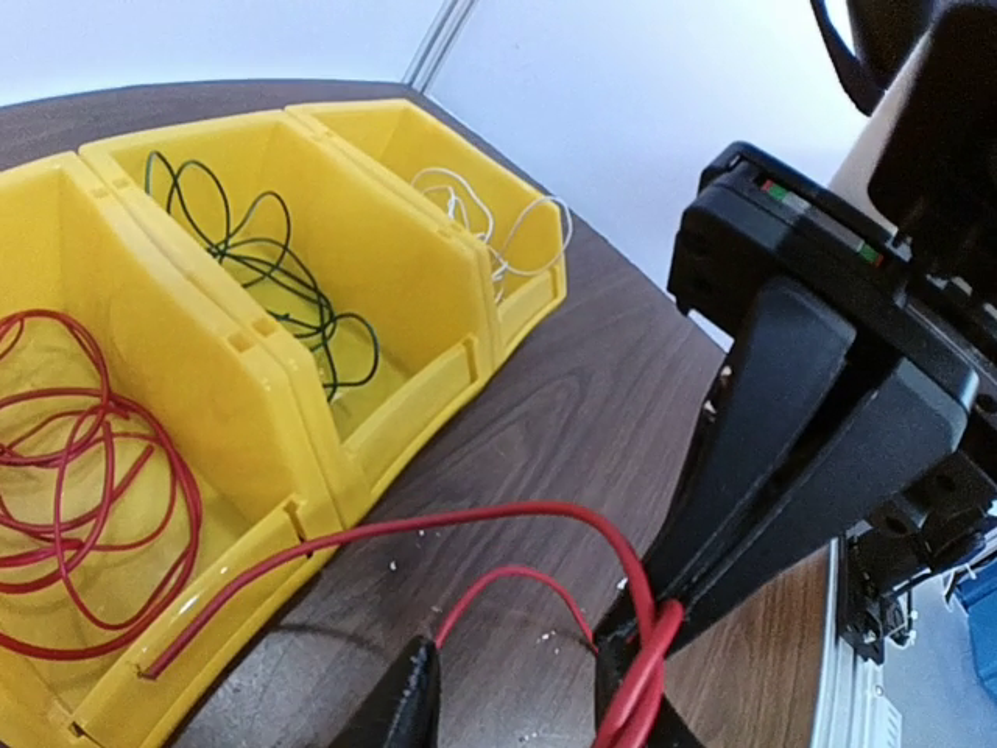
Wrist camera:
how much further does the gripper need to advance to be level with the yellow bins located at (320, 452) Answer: That'd be 6.8 centimeters.
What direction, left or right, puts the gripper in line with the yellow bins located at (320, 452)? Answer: Easy: left.
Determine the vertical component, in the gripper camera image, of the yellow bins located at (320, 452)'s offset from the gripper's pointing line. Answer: 0.5 centimeters up in the wrist view.
